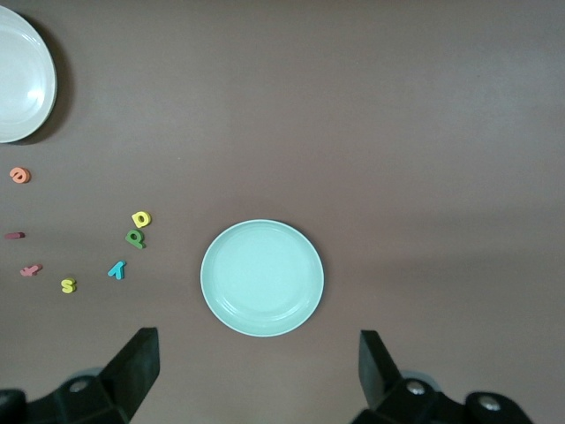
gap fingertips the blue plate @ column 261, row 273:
41 cm
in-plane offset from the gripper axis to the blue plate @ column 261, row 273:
left 2 cm, down 9 cm
